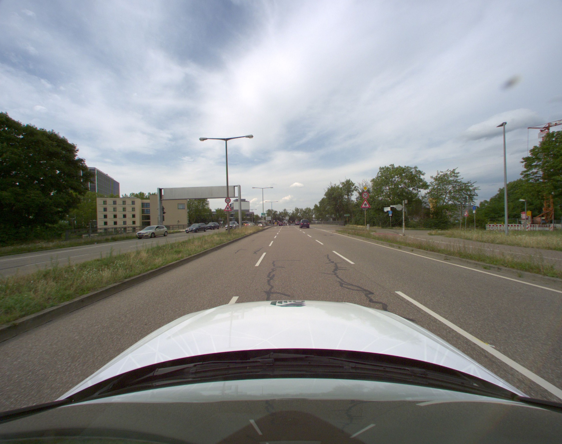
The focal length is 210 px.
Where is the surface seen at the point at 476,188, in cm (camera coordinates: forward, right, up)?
(3060, 2787, 461)

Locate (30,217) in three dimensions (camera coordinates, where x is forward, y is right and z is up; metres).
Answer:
(23.27, -28.14, 0.32)

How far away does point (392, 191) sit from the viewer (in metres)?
36.0

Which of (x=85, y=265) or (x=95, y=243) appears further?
(x=95, y=243)

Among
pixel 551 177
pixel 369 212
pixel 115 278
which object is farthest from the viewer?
pixel 369 212

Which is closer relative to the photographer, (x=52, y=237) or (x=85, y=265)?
(x=85, y=265)

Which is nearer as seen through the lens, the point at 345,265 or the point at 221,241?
the point at 345,265

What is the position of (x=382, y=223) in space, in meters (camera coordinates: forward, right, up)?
(35.19, 16.36, -0.39)

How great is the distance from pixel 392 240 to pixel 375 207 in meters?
26.0

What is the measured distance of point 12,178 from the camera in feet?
62.1

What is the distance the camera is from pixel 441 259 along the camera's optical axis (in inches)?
303

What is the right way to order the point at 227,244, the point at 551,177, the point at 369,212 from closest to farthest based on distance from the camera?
the point at 227,244 → the point at 551,177 → the point at 369,212

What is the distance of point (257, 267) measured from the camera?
6943 mm

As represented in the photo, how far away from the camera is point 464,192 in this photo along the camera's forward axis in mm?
31908

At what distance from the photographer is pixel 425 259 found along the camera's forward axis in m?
7.74

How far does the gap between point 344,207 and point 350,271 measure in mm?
43178

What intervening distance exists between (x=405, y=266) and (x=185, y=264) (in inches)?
300

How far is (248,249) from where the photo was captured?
1187 centimetres

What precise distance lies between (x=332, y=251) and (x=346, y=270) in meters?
3.74

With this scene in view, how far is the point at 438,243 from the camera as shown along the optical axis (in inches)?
437

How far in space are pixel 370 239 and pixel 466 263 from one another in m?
8.42

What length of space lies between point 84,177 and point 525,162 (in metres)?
52.8

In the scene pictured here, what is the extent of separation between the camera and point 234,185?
32.0m
